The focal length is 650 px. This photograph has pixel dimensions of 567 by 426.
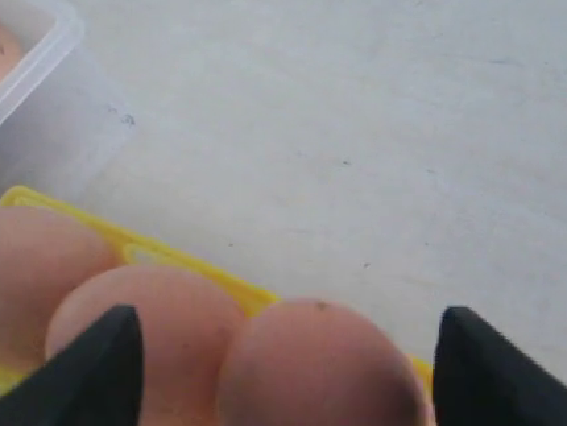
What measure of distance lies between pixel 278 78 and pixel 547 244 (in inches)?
4.70

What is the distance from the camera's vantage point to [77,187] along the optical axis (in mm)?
262

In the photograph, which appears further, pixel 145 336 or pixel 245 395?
pixel 145 336

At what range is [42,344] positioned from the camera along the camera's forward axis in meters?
0.167

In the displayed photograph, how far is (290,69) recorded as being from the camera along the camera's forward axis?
10.04 inches

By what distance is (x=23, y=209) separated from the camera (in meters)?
0.171

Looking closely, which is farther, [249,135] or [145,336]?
[249,135]

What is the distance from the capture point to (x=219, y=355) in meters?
0.146

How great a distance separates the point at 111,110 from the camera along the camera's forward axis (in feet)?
0.873

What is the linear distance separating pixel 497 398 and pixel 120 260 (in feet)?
0.388

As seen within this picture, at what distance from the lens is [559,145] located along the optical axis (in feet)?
0.669

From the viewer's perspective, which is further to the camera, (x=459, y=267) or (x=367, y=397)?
(x=459, y=267)

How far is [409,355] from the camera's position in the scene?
19.2 cm

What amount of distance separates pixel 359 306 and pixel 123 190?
0.108m

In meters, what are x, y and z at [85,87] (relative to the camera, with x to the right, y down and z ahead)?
(-0.074, -0.047, 0.244)

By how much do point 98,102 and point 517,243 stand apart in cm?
16.4

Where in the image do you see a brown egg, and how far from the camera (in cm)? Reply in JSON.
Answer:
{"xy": [323, 418], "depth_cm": 10.9}

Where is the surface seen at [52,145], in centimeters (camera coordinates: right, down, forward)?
(-8.9, -2.6, 25.0)
